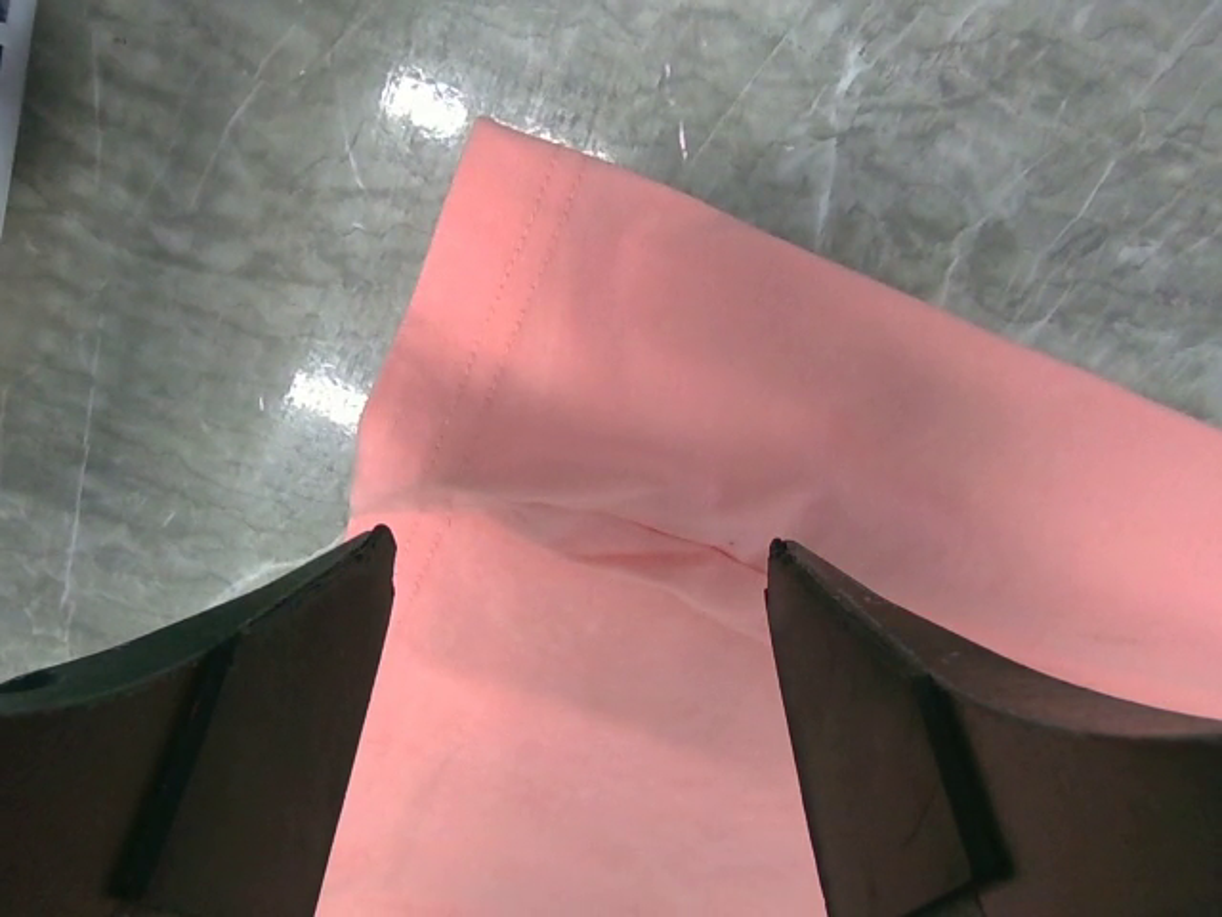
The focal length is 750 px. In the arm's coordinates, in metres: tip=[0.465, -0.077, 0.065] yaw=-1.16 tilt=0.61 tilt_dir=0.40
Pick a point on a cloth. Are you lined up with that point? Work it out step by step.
Cloth: pixel (631, 390)
Going straight down, the gripper lands at: (586, 482)
Offset right in the picture ≈ 0.012 m
Offset up in the picture ≈ 0.024 m
Picture right, in the arm's axes = (cos(yaw), sin(yaw)) = (cos(-1.16), sin(-1.16)) = (0.399, -0.917)
Picture up, in the arm's axes = (-sin(yaw), cos(yaw)) = (0.917, 0.399)
Move = offset right · picture right + offset up · picture up = 0.012 · (0.399, -0.917) + 0.024 · (0.917, 0.399) = (0.027, -0.001) m
Target = tip + move = (0.465, -0.077) + (0.027, -0.001) = (0.492, -0.078) m
Length of the move = √(0.027² + (-0.001)²) = 0.027 m
Lined up (within 0.02 m)? 0.027 ≥ 0.02, so no
